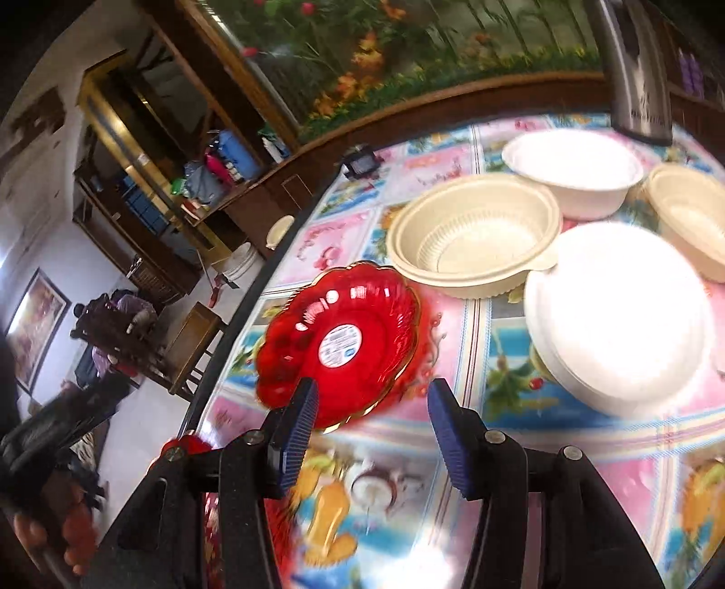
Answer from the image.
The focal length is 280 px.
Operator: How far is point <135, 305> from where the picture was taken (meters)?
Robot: 2.469 meters
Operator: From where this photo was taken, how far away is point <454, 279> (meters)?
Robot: 0.168 meters
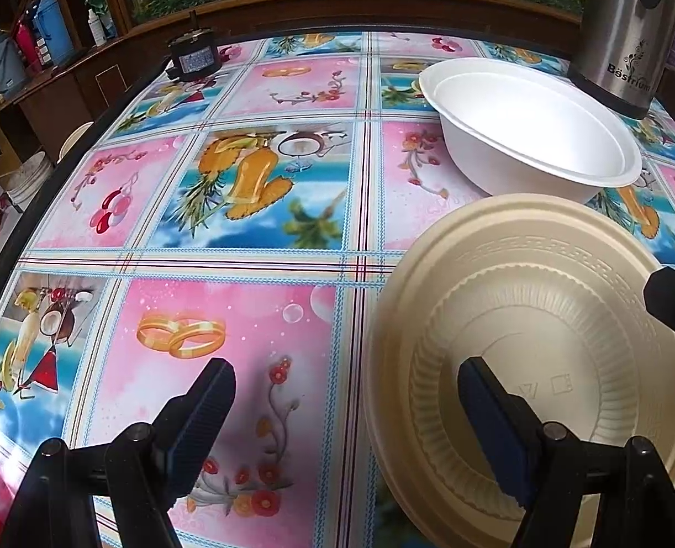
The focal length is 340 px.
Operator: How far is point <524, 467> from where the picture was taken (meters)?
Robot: 0.062 meters
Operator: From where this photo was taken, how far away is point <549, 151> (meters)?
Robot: 0.208 meters
